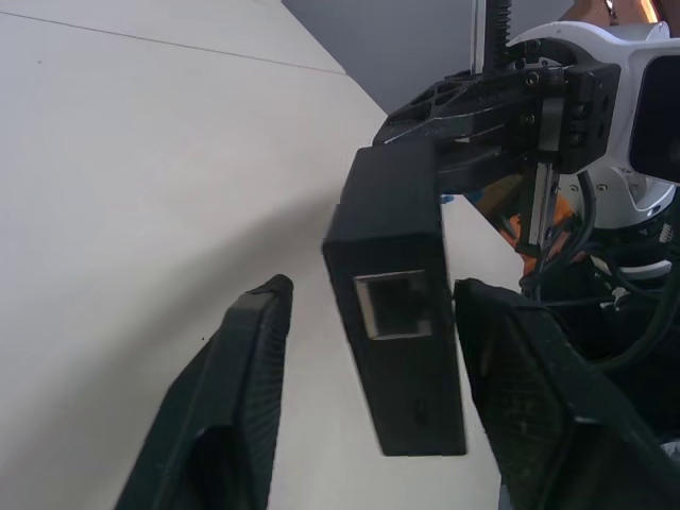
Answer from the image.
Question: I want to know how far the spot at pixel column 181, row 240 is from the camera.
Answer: 20.8 cm

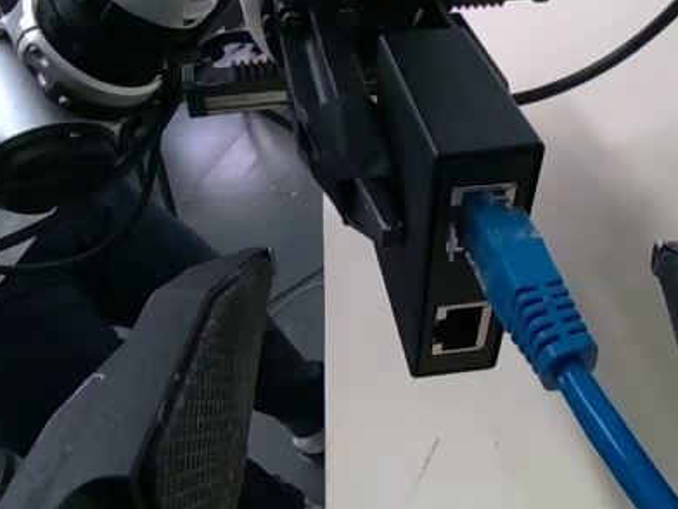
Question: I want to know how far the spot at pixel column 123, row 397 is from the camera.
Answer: 6.7 cm

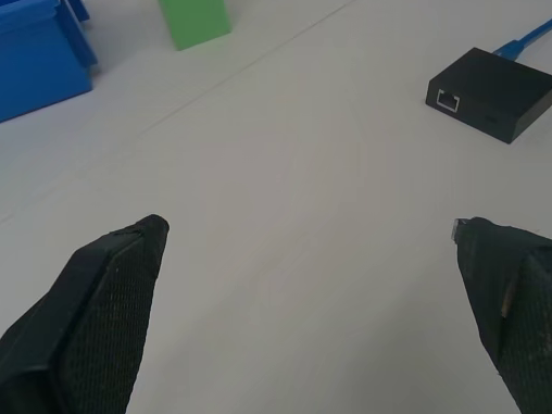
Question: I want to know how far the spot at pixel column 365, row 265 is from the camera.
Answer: 18.6 cm

